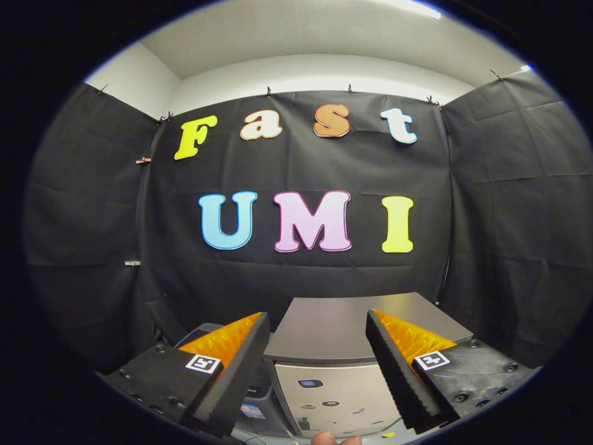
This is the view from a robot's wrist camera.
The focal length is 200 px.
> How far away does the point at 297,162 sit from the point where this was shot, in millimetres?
about 946 mm
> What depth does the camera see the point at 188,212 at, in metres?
about 0.985 m
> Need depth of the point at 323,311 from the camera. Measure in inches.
about 18.1 in
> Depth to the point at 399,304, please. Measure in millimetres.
about 448 mm
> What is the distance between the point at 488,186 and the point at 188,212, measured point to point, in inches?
about 58.8 in
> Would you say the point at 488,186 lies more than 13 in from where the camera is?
yes
